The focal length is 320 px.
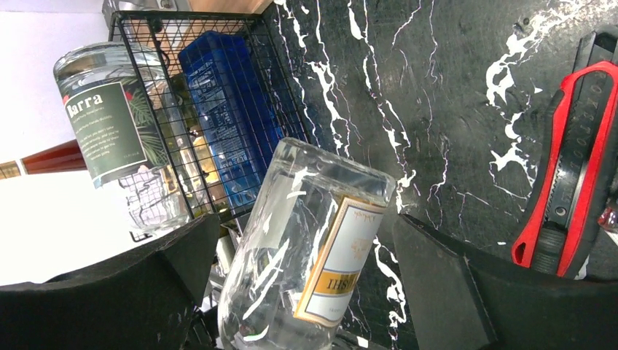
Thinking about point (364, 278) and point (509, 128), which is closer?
point (509, 128)

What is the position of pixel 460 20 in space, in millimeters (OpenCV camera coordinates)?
(100, -104, 207)

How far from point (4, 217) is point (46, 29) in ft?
1.500

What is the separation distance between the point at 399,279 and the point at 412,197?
9.4cm

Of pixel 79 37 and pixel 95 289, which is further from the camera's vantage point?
pixel 79 37

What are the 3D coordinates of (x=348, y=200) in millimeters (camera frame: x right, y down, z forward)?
(22, 13, 182)

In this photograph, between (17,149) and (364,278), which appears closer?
(364,278)

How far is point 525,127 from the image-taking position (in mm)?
198

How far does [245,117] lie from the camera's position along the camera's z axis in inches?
13.30

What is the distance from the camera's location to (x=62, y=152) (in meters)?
0.593

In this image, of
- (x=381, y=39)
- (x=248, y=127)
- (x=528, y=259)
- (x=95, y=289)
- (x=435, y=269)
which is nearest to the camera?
(x=95, y=289)

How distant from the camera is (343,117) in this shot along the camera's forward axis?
1.010 feet

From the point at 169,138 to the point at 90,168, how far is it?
7.1cm

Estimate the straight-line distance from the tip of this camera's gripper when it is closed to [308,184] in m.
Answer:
0.039

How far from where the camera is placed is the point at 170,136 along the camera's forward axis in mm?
272

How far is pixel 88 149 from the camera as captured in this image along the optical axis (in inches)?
10.31

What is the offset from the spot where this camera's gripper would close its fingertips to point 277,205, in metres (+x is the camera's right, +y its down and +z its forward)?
(-0.018, -0.003, 0.044)

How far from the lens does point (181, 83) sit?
1.136 ft

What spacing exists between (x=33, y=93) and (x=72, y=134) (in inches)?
4.64

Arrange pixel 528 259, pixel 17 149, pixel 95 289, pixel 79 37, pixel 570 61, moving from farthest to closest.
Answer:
pixel 79 37
pixel 17 149
pixel 528 259
pixel 570 61
pixel 95 289

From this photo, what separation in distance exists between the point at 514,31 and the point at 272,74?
0.246 metres

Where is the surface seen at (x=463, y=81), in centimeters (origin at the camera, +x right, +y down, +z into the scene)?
(10.6, -6.7, 21.7)

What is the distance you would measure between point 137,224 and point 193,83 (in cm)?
16.1

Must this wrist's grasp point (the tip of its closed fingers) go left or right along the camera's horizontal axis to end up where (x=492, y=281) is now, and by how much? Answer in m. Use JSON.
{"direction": "right", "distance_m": 0.042}

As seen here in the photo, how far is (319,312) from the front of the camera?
0.191 meters

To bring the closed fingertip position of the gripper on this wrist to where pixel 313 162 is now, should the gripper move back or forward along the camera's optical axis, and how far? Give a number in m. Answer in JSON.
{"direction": "forward", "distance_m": 0.037}

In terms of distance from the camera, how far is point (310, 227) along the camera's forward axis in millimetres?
187
